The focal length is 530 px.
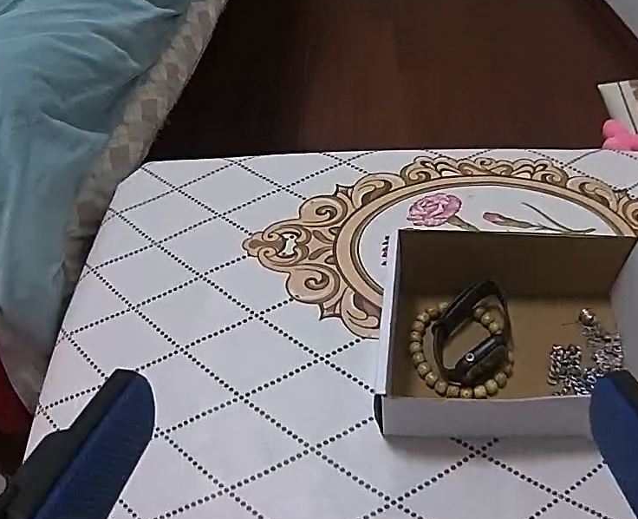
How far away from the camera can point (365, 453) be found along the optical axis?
329 millimetres

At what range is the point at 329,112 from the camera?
129.6 cm

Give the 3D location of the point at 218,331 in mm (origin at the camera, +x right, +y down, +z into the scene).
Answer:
(-76, 55, 398)

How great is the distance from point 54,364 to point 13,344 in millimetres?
90

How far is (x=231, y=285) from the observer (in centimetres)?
42.4

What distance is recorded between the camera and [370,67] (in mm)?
1410

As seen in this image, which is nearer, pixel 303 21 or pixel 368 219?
pixel 368 219

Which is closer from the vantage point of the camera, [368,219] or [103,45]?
[368,219]

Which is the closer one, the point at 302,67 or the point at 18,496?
the point at 18,496

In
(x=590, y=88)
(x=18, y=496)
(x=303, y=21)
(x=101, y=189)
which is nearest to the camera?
(x=18, y=496)

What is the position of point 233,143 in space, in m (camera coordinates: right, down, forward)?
(-0.209, -0.276, 1.254)

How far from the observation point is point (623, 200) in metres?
0.431

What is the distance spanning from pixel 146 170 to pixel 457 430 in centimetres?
39.2

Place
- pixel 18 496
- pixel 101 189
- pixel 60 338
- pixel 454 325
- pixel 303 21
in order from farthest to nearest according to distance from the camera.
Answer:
1. pixel 303 21
2. pixel 101 189
3. pixel 60 338
4. pixel 454 325
5. pixel 18 496

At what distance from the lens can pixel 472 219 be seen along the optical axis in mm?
439

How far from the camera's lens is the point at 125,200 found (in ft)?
1.643

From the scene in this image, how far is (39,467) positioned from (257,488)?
0.266 metres

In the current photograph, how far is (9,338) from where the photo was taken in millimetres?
437

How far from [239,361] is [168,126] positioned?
1090 millimetres

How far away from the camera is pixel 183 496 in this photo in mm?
321

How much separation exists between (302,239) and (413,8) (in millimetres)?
1463

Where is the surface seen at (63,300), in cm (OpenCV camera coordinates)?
(-22.7, 3.9, 43.5)

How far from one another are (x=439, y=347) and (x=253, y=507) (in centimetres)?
16.5
